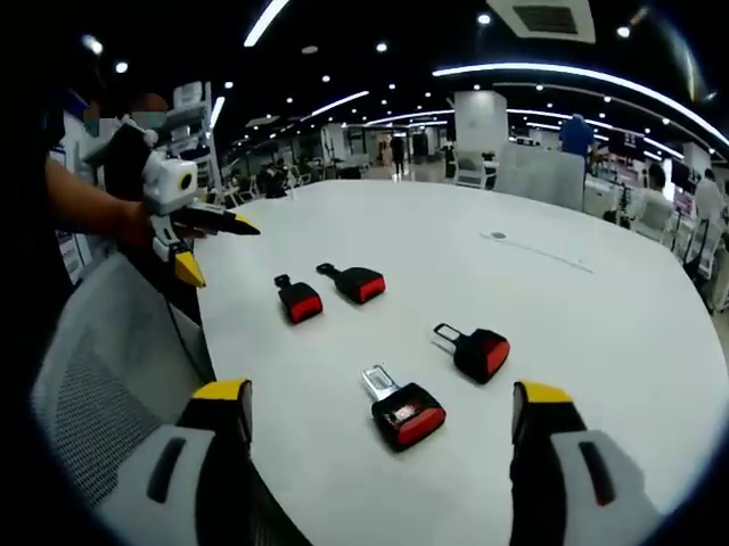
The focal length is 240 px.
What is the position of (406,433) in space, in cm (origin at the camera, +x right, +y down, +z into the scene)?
(2.6, 11.9, 15.5)

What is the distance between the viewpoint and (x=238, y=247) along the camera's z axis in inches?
24.92

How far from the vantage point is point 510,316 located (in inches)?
11.09

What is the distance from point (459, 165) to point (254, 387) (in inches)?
128.49

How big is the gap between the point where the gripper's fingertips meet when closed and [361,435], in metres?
0.089

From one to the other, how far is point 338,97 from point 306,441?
657.2 cm

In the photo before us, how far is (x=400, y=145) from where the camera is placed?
17.771ft

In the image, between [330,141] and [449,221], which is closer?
[449,221]

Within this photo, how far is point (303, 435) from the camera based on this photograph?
17.6cm

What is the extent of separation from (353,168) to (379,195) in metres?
4.792

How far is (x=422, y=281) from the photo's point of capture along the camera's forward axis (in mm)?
380

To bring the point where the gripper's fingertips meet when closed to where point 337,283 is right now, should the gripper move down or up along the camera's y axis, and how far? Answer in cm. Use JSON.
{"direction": "up", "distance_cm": 5.4}

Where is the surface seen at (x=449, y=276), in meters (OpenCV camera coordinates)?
(0.126, -0.003, 0.382)

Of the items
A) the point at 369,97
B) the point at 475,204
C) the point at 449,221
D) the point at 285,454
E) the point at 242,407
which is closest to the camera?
the point at 242,407

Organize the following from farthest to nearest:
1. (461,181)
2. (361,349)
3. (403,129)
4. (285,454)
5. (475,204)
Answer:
(403,129) > (461,181) > (475,204) > (361,349) > (285,454)

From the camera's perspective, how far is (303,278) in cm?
42.7

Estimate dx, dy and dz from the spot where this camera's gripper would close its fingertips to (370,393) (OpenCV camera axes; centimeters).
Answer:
(-0.6, 4.9, 8.8)

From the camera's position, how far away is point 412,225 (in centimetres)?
62.2

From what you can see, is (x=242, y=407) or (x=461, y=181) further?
(x=461, y=181)

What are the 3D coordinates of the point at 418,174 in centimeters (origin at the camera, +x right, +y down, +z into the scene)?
(105.8, -240.5, 510.3)

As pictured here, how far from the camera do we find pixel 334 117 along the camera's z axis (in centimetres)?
542.6

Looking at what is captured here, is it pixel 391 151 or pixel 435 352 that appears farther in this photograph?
pixel 391 151

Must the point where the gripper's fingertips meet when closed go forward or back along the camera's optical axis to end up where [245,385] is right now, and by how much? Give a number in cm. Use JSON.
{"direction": "back", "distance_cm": 3.5}

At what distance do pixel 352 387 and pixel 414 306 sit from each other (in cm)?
14.7

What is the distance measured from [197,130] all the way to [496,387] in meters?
3.220

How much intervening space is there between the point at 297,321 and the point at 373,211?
57.1 centimetres

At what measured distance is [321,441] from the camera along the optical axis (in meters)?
0.170
